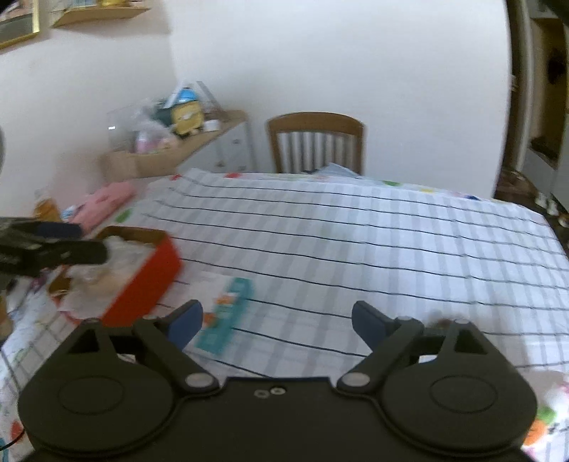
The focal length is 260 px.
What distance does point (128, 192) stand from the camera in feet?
2.123

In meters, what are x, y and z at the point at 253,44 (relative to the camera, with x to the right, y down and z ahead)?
(-0.111, -0.889, 0.944)

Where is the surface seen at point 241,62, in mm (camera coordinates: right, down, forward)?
(-172, -833, 1013)

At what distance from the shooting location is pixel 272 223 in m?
0.465

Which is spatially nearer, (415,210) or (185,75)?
(415,210)

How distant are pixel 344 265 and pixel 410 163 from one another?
0.990m

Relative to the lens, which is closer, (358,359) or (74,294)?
(358,359)

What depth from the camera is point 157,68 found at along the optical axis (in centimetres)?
96.4

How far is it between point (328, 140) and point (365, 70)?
14.37 inches

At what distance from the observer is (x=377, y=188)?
20.36 inches

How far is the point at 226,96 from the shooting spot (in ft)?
3.743

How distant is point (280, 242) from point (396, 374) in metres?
0.371

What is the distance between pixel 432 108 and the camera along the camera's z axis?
90.5 centimetres

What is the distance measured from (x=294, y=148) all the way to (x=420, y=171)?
24.10 inches

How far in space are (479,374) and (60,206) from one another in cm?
101.3

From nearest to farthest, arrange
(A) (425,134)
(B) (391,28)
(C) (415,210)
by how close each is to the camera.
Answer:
(C) (415,210) → (B) (391,28) → (A) (425,134)

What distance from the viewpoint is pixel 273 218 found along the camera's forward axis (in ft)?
1.569

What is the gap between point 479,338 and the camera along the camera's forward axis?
66 mm

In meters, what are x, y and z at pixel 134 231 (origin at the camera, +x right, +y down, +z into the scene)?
(-0.248, -0.020, 0.412)

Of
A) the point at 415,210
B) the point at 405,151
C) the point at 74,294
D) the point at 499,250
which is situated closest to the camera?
the point at 74,294

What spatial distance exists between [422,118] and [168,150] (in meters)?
1.049

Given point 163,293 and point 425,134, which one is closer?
point 163,293

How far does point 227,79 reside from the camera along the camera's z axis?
3.552 feet
